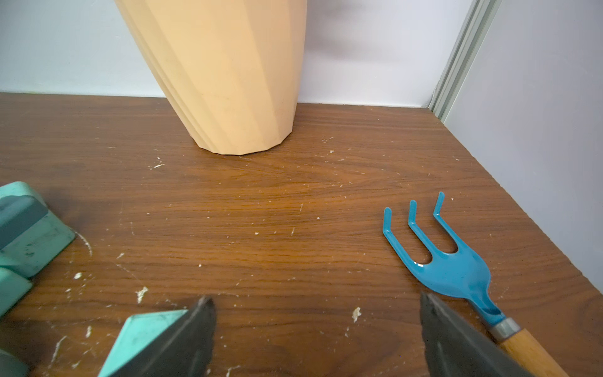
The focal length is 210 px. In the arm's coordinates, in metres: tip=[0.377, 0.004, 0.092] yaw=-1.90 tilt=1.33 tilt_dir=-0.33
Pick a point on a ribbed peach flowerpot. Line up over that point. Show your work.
Ribbed peach flowerpot: pixel (229, 82)
Going straight down, the gripper lands at: (304, 359)
Error right in the image ≈ -0.080 m
Error up in the image ≈ 0.187 m
Image right, in the arm's axes = (cos(yaw), sin(yaw)) = (cos(-1.90), sin(-1.90)) = (-0.323, -0.946)
Image up, in the arm's axes = (-sin(yaw), cos(yaw)) = (0.946, -0.323)
Move = error right × image right + error up × image up = -0.080 × (-0.323, -0.946) + 0.187 × (0.946, -0.323) = (0.203, 0.015) m
Goal = tip + move = (0.377, 0.004) + (0.203, 0.015) = (0.580, 0.019) m
Length of the move = √(0.203² + 0.015²) = 0.204 m
Lined up before the move (within 0.02 m)? 0.204 ≥ 0.02, so no
